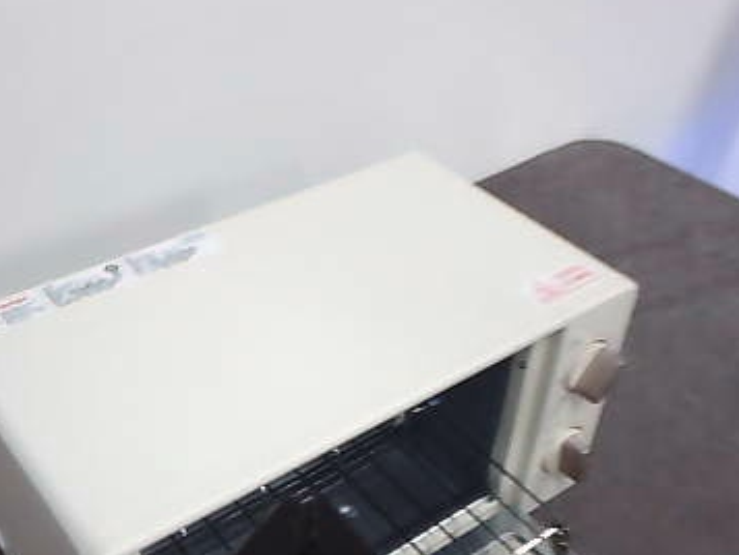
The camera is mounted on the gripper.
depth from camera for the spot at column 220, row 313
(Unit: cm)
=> The camera is 53.2 cm from the spot at column 220, row 313.
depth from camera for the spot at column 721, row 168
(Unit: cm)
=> The camera is 148.7 cm from the spot at column 721, row 168.
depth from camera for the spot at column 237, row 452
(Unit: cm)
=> The camera is 44.4 cm from the spot at column 237, row 452.
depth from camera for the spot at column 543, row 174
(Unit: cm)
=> The camera is 110.3 cm from the spot at column 543, row 174.
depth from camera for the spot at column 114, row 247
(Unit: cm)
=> The camera is 79.8 cm from the spot at column 114, row 247.
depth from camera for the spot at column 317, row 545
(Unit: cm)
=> The camera is 10.9 cm from the spot at column 317, row 545.
